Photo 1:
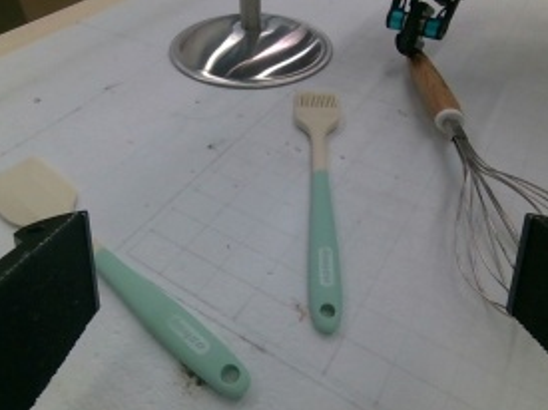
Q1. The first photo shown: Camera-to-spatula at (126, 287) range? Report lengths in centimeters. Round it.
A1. 21 cm

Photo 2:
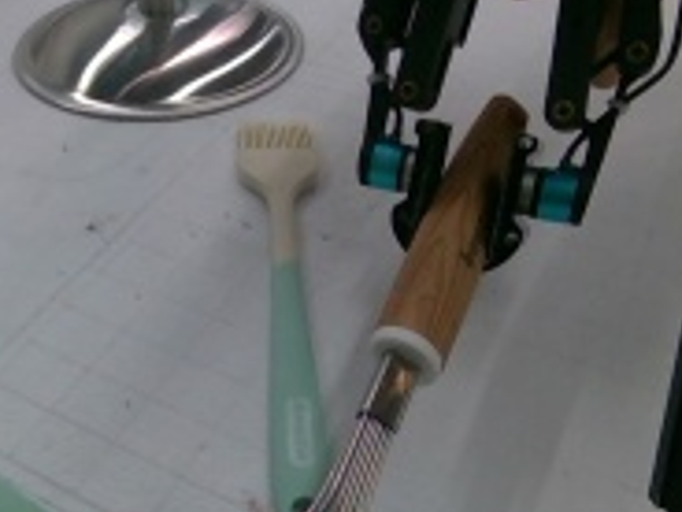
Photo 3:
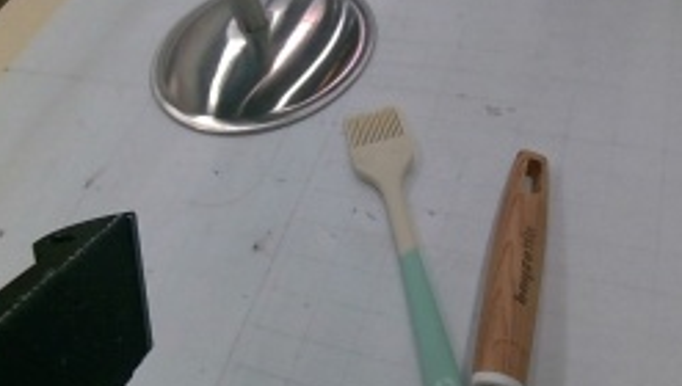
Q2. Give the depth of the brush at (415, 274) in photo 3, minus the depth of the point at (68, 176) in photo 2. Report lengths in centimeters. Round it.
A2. -5 cm

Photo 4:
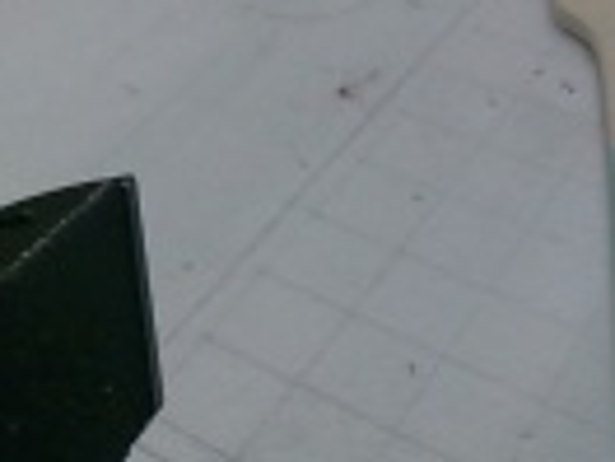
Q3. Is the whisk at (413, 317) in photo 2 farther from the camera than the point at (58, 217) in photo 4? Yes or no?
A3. Yes

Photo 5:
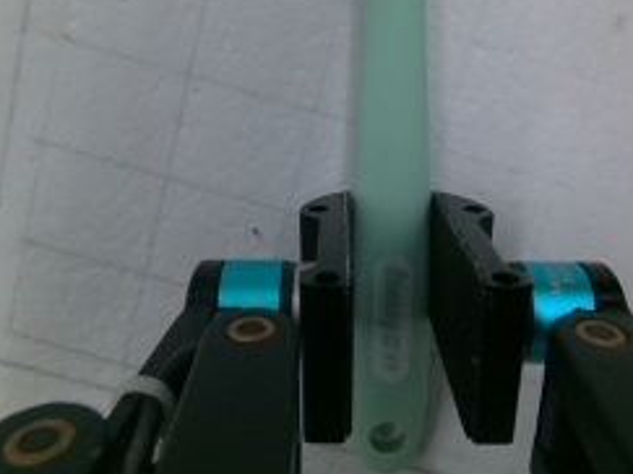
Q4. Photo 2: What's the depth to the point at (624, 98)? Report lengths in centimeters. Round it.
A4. 24 cm

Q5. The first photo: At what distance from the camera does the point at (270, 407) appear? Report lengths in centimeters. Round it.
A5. 18 cm

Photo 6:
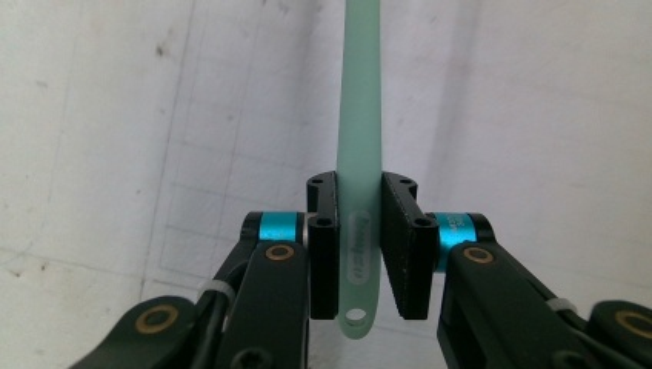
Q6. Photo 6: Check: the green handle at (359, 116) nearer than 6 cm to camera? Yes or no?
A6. No

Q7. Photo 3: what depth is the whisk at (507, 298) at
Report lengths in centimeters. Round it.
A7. 24 cm

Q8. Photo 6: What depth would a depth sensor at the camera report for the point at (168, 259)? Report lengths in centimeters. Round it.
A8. 16 cm

